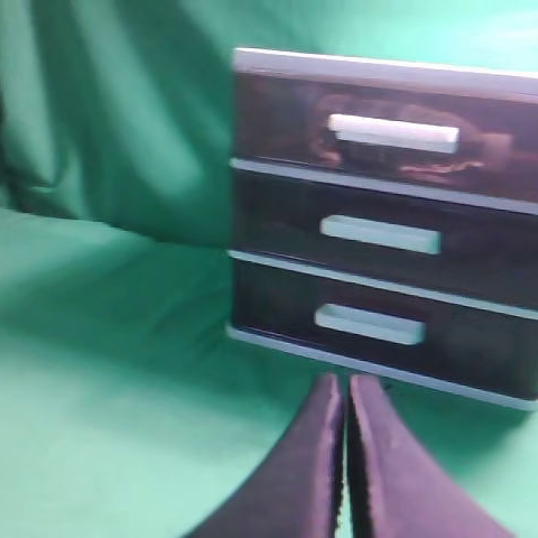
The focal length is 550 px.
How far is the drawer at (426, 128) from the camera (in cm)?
43.1
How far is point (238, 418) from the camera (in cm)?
46.0
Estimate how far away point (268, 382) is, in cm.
51.0
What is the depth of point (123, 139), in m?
0.76
